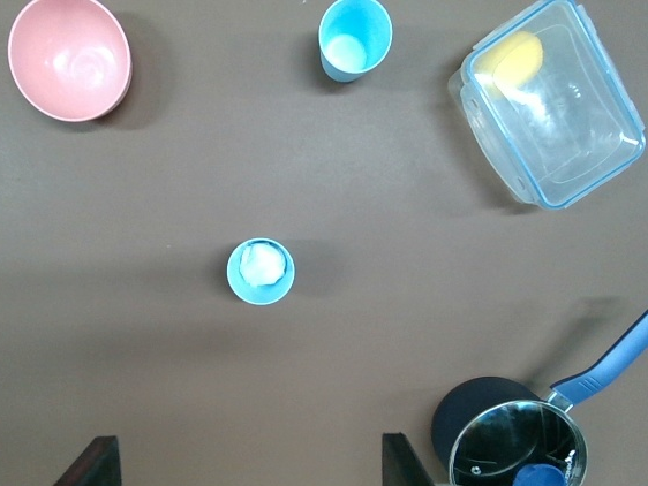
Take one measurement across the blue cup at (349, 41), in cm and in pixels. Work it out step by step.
Physical span ≈ 8.6 cm
Edge pixels: (319, 41), (391, 41)
Span in pixels = 391 − 319 = 72 px
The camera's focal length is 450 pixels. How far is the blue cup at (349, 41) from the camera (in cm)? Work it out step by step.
Distance from the camera = focal length × physical span / span in pixels = 450 × 8.6 / 72 = 53.8 cm
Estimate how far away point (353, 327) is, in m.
0.60
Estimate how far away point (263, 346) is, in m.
0.61
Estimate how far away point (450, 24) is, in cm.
53.4
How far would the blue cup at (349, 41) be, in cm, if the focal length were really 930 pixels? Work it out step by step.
Distance from the camera = focal length × physical span / span in pixels = 930 × 8.6 / 72 = 111.1 cm
